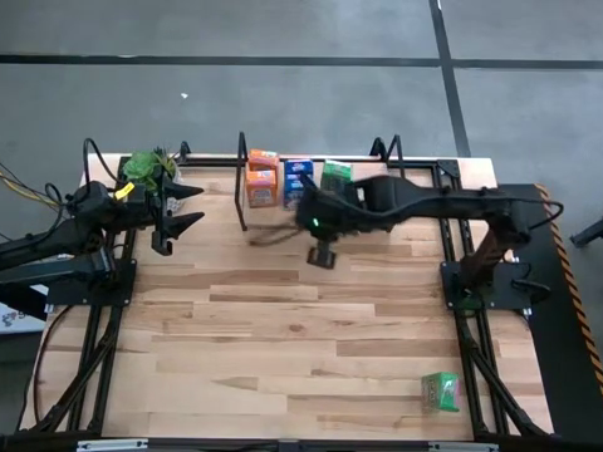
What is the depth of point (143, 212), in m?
0.746
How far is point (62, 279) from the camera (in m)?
0.882
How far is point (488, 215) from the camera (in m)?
0.630
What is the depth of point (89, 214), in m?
0.713
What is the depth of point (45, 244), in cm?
76.3
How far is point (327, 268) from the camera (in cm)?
75.8
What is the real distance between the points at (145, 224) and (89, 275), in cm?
22.6
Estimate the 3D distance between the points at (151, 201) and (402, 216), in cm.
46.6
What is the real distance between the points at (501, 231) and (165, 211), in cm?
60.6
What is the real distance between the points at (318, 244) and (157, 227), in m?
0.306
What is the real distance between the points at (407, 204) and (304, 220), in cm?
16.1
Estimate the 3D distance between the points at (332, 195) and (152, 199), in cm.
36.2
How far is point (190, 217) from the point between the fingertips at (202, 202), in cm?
4.0
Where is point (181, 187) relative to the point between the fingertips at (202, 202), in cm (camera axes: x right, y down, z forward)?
-4.4, -3.0, 0.8
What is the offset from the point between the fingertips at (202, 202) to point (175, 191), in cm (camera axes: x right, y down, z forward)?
-5.7, -2.3, 1.0
